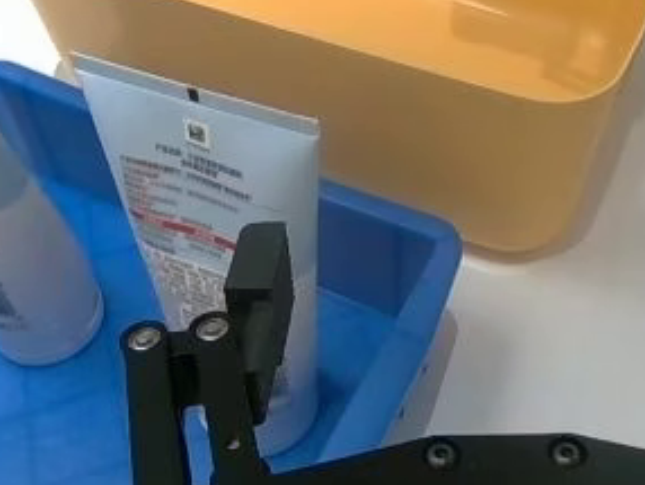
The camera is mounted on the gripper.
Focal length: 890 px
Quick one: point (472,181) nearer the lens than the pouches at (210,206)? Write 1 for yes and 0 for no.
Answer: 0
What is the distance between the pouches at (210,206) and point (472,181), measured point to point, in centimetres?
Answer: I'd say 15.0 centimetres.
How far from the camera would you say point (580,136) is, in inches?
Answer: About 13.8 inches from the camera.
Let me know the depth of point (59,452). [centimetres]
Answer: 38.1 centimetres or so.
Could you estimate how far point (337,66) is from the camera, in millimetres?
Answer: Depth: 360 millimetres.
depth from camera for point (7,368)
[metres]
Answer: About 0.406 metres from the camera.
